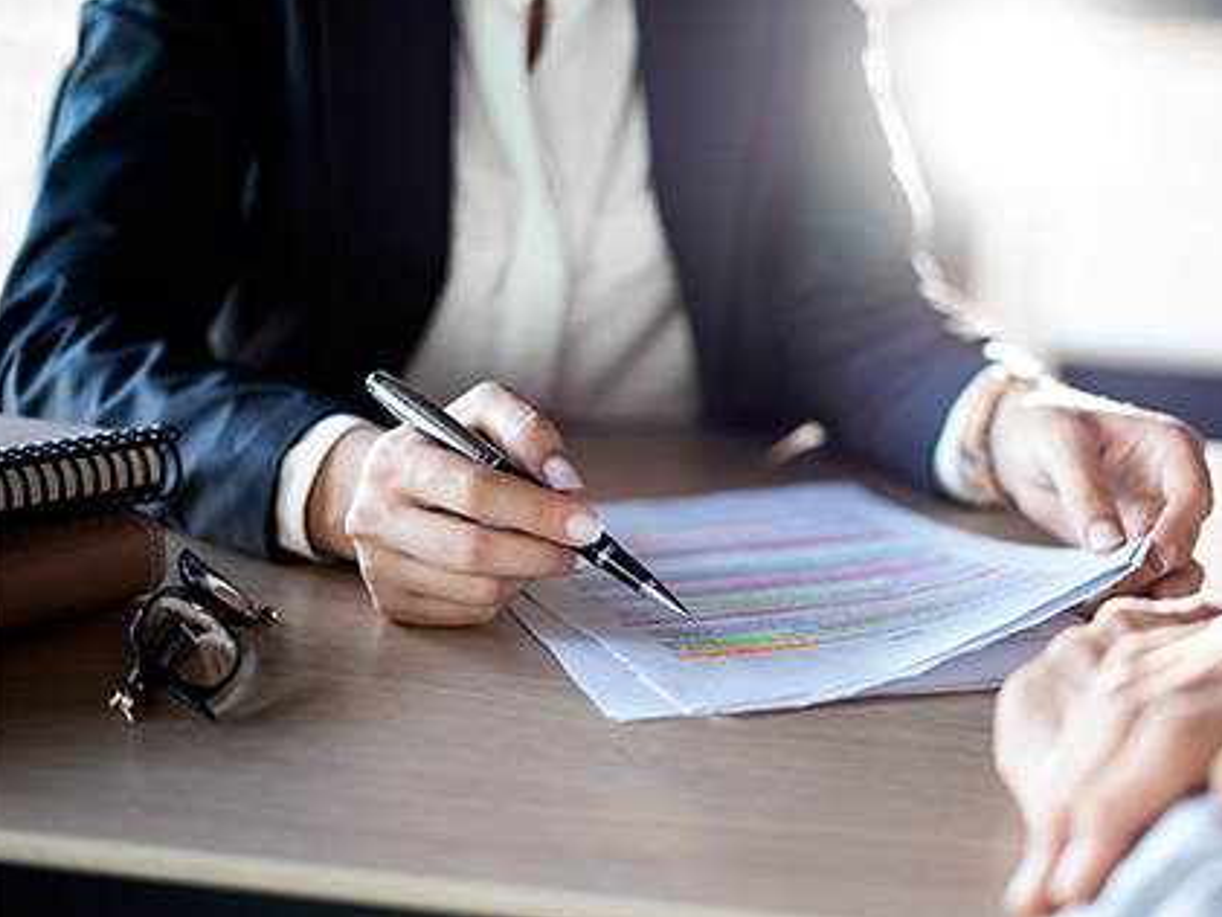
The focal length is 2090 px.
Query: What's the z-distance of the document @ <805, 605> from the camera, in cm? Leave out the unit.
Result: 74.8
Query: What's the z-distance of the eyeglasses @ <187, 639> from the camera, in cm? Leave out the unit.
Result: 65.9
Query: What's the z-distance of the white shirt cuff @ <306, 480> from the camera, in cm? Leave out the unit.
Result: 78.2
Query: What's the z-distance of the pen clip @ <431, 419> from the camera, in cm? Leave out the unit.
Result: 73.1
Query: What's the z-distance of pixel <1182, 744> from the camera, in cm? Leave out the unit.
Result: 54.9
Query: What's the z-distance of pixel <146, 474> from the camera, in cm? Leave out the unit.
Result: 72.2
